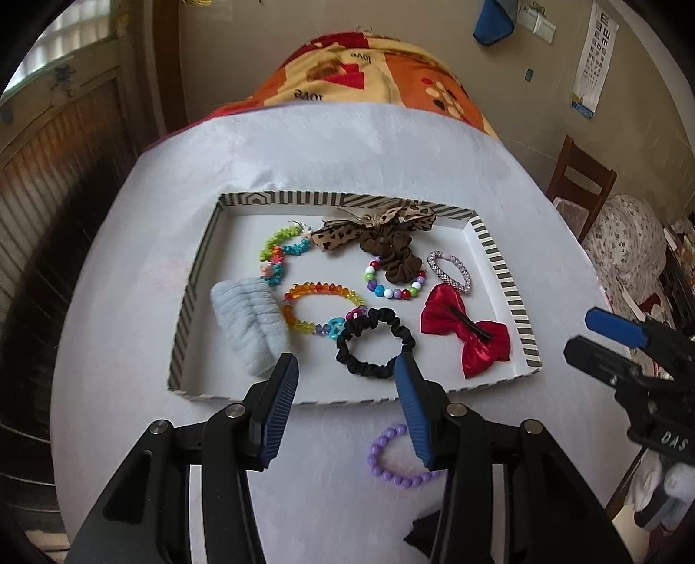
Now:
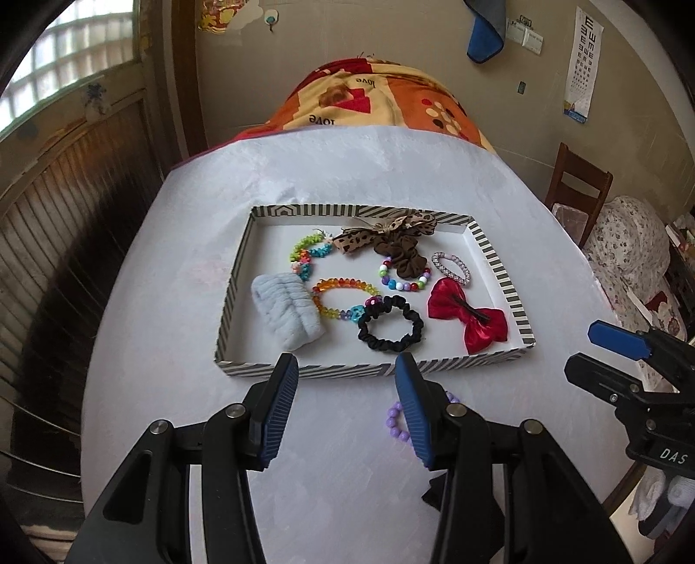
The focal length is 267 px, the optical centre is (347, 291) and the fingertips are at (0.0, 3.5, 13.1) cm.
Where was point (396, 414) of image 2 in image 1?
[379, 451]
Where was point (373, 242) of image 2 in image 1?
[359, 238]
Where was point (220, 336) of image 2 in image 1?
[173, 358]
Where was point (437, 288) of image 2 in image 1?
[432, 297]
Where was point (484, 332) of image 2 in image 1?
[485, 352]
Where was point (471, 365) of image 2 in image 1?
[468, 392]
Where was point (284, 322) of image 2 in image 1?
[246, 343]
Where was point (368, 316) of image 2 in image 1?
[348, 333]
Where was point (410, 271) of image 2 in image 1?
[401, 275]
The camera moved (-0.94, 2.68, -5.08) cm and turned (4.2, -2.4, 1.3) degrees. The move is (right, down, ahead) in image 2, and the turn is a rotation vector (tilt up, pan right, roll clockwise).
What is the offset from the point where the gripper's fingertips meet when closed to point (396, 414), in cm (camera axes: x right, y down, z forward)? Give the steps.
In image 1: (379, 451)
Lens distortion: too large to triangulate
Depth: about 22.3 cm
Right of the camera: about 4.5 cm
Down from the camera: about 11.3 cm
From the fingertips = (right, down, depth) - fingertips = (4.5, 11.3, 22.3) - (0.0, 3.5, 13.1) = (4.5, 7.8, 9.2) cm
Would closing now pinch that exact spot? no
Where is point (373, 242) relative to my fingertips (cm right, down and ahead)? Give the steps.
In image 1: (359, 238)
Lens distortion: small
With the camera's turn undone = (359, 238) rotated by (-4.2, 2.4, -1.3) degrees = (369, 258)
Shift in y = 258 - 242 = 16 px
Pixels from centre = 258 - 291 = -33 px
Depth = (focal length * move down - pixels from centre * move ahead) / shift = (267 * 2.68 - (-33) * (-5.08)) / 16 = (715.56 - 167.64) / 16 = 547.92 / 16 = 34.2 cm
Right of the camera = (x - centre x) * depth / focal length = (373 - 347) * 34.2 / 267 = 3.3 cm
Down from the camera = (y - centre y) * depth / focal length = (242 - 291) * 34.2 / 267 = -6.3 cm
From the fingertips = (right, down, depth) - fingertips = (3.3, -6.3, 34.2) - (0.0, 3.5, 13.1) = (3.3, -9.8, 21.1) cm
Would closing now pinch that exact spot? no
